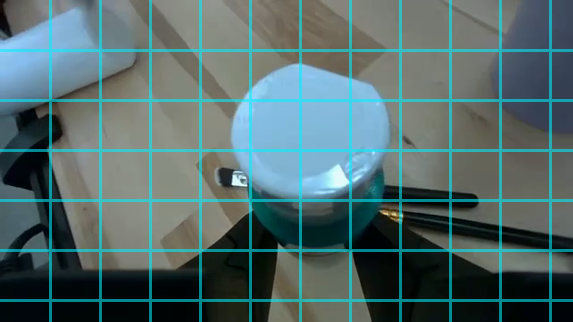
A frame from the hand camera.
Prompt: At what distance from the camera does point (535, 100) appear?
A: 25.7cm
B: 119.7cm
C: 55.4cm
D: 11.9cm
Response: D

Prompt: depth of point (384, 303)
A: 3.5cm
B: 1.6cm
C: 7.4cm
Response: C

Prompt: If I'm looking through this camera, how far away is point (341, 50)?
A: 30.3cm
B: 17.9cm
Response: B

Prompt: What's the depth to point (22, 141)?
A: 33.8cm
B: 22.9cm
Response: B

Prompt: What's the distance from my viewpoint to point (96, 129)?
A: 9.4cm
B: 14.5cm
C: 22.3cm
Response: C

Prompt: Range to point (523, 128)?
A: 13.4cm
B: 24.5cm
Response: A

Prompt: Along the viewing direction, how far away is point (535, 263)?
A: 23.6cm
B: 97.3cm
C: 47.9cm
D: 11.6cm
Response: D

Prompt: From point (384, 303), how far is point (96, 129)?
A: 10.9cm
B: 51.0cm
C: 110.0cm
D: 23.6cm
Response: D

